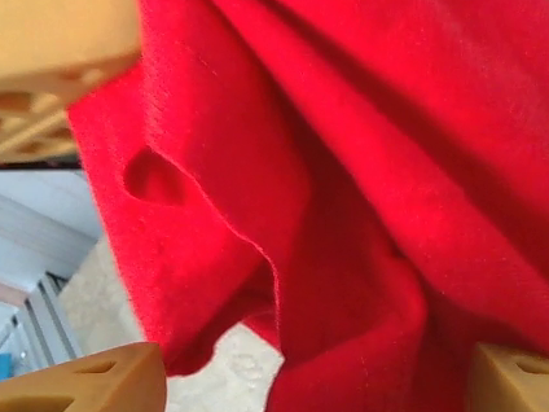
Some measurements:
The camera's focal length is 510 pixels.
<question>Distance of the point at (346, 358) relative to the point at (457, 39) in inches? Return JSON.</question>
<answer>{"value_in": 2.1}</answer>
<question>Tell me the distance between the point at (430, 320) and the point at (436, 33). Answer in inches. Return JSON.</question>
<answer>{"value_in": 1.9}</answer>
<question>What's the range from the camera to the point at (457, 39) in inches? Return JSON.</question>
<answer>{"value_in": 3.0}</answer>
<question>Can you estimate how far the point at (152, 323) is from the point at (400, 220) in inches? Return JSON.</question>
<answer>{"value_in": 2.0}</answer>
<question>Need depth of the point at (346, 358) from the camera. Answer in inches. Return JSON.</question>
<answer>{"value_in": 3.3}</answer>
<question>Along the viewing direction, how far away is the point at (436, 33) in inches? Return JSON.</question>
<answer>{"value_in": 3.0}</answer>
